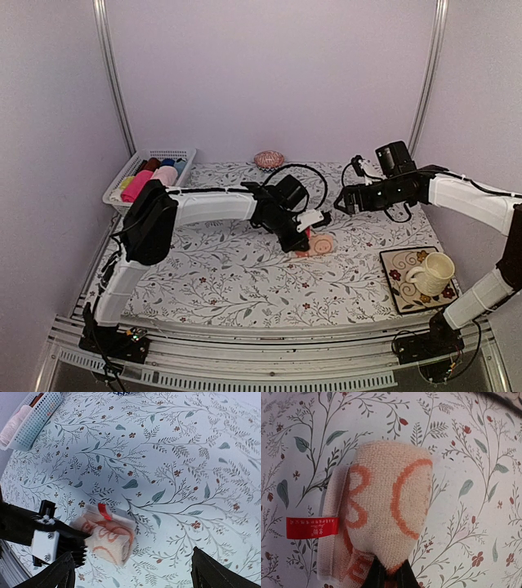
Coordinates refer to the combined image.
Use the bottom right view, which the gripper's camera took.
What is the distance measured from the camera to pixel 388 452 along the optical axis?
72 mm

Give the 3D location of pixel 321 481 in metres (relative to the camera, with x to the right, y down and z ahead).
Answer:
(-0.070, -0.007, 0.131)

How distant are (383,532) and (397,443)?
0.157 ft

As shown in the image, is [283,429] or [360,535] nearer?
[360,535]

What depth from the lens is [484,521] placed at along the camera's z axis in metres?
0.128

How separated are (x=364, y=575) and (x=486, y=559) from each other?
137 millimetres

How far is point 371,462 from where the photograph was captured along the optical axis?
72mm

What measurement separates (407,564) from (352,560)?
47 millimetres

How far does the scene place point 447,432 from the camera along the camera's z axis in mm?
142

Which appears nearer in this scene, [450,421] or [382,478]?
[382,478]

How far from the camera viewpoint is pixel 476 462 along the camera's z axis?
0.137 meters

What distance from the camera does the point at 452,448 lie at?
0.456 ft

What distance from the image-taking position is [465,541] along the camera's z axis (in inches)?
4.91

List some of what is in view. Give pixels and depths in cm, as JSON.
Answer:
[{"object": "peach-orange towel", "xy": [387, 502], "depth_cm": 7.2}]

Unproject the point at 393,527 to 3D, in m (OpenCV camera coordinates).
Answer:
(0.002, 0.021, 0.072)

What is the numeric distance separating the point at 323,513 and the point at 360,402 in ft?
0.438

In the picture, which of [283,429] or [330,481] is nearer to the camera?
[330,481]

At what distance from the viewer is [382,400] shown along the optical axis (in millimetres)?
146
